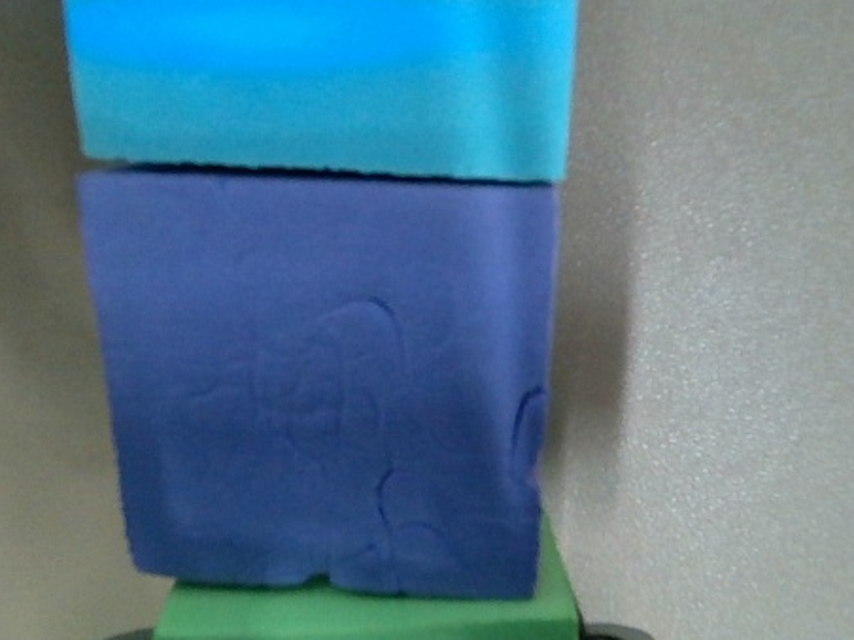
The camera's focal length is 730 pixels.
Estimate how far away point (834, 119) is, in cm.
13.4
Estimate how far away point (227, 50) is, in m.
0.083
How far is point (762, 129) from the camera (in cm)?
13.5
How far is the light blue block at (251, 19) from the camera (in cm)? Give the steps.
Actual size ≈ 5.8 cm
Opposite edges: (65, 19), (575, 19)
Size in pixels = 575 - 65 = 510 px
Depth = focal length · actual size / size in pixels = 730 · 5.8 / 510 = 8.3 cm
